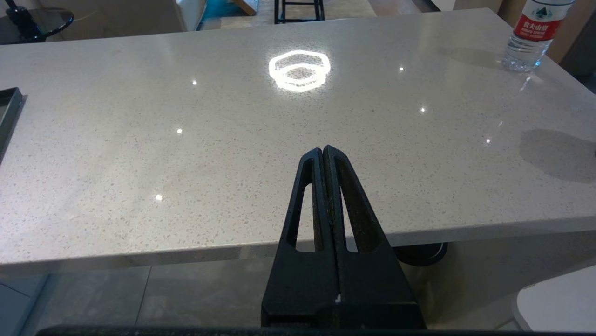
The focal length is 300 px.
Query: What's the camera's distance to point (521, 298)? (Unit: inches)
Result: about 14.9 in
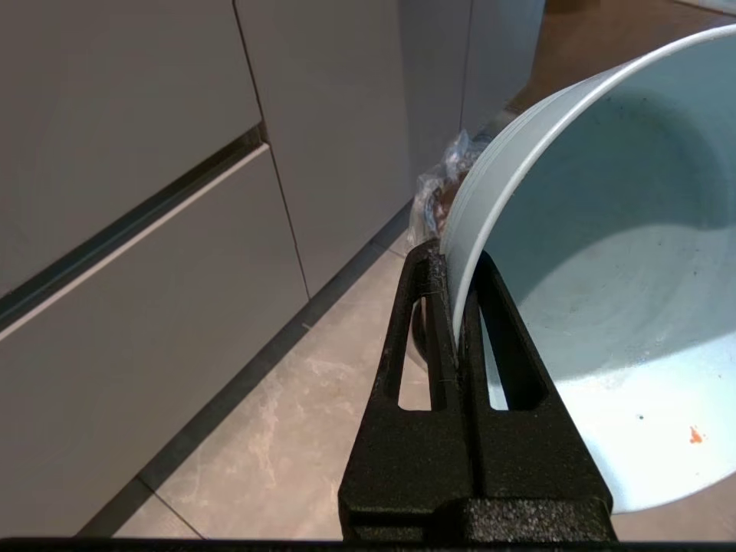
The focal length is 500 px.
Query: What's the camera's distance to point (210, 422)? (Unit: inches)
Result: about 33.4 in
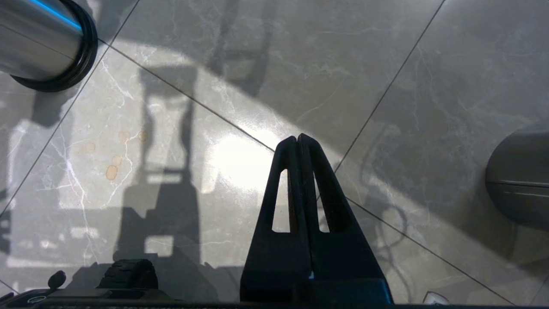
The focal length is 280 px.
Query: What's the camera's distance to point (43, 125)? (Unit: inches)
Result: about 25.3 in
